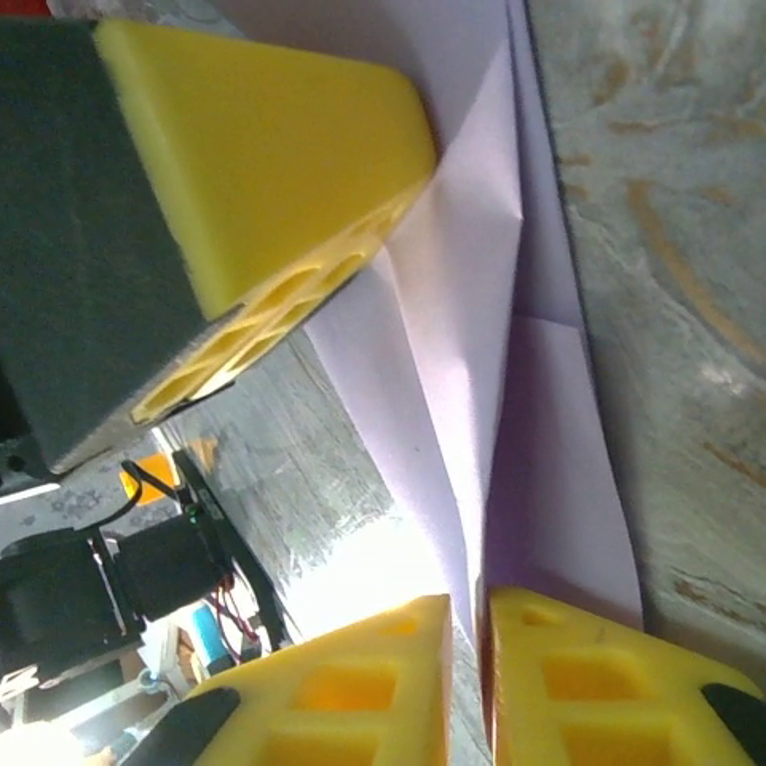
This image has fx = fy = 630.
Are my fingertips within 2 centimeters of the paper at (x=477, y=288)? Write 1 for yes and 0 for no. 0
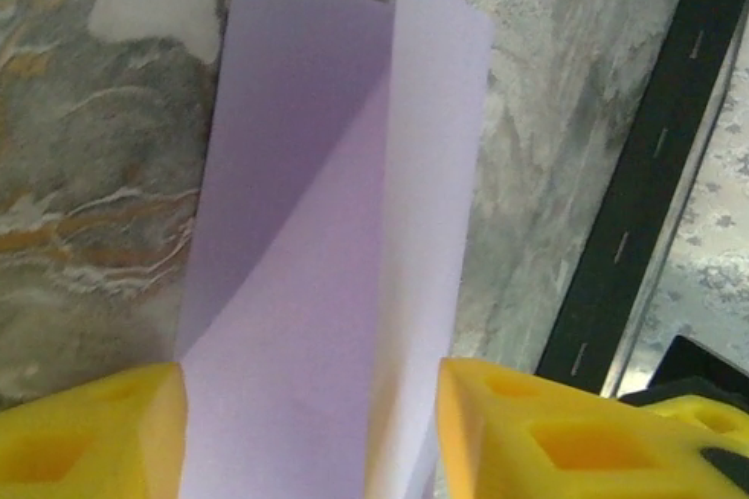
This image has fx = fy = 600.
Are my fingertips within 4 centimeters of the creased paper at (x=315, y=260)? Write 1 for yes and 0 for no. 1
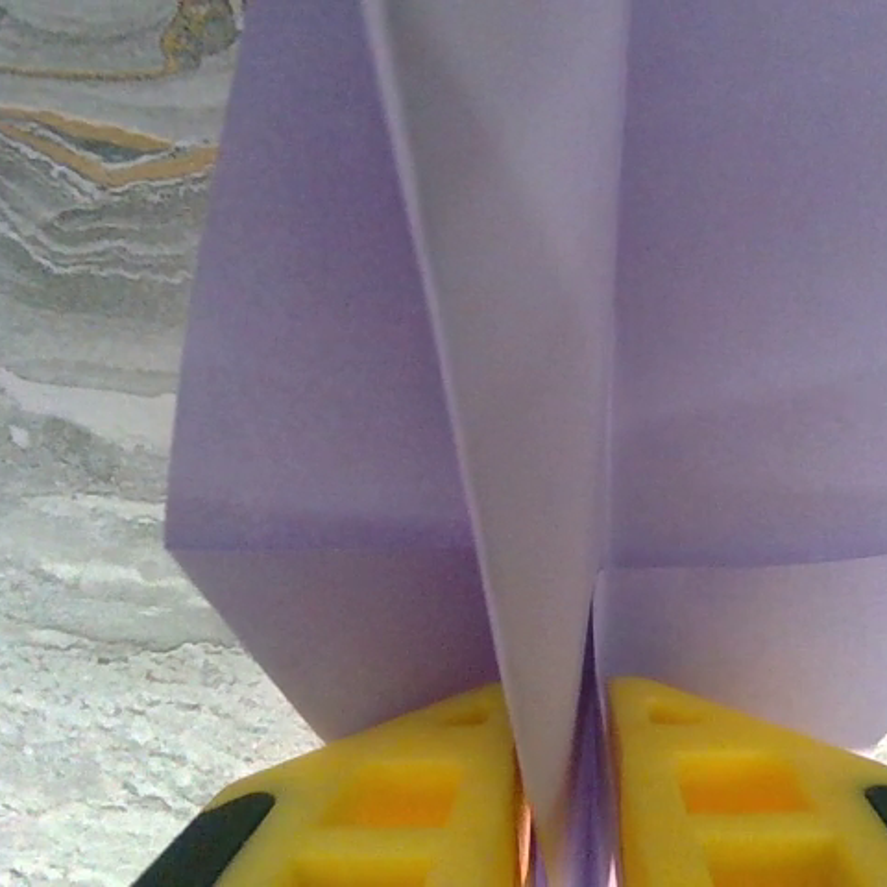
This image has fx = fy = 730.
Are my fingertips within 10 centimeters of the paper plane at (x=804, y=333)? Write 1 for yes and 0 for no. 1
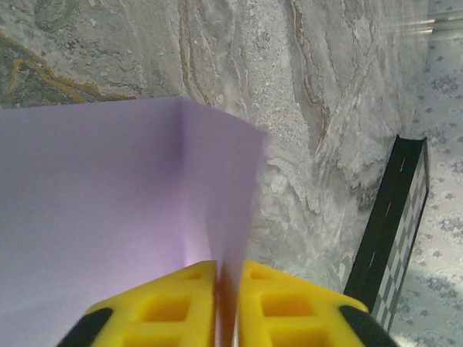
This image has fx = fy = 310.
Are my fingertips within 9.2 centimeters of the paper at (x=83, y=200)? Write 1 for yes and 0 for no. 1
